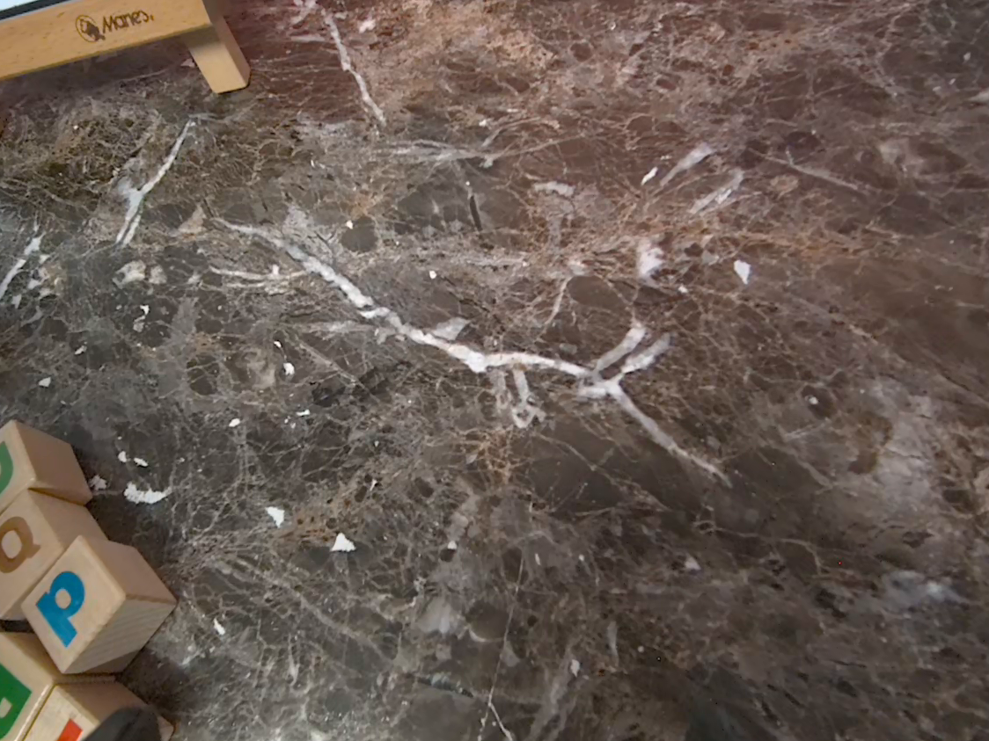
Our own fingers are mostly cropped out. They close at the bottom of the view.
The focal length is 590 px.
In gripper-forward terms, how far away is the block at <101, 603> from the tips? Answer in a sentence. Only counting the approach direction, the block at <101, 603> is forward of the fingertip plane by 7.7 cm.
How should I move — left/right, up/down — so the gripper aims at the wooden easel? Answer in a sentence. Aiming the tool tip at the wooden easel without moving forward requires 10.5 cm to the left and 11.4 cm up.
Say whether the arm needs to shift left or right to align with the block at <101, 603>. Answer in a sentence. The lateral correction needed for the block at <101, 603> is to the left.
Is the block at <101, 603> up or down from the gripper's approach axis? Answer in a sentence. In the gripper's own frame, pointing straight at the block at <101, 603> requires the gripper to move down.
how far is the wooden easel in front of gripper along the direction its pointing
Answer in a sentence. The remaining forward travel before the fingers are even with the wooden easel is 23.1 cm.
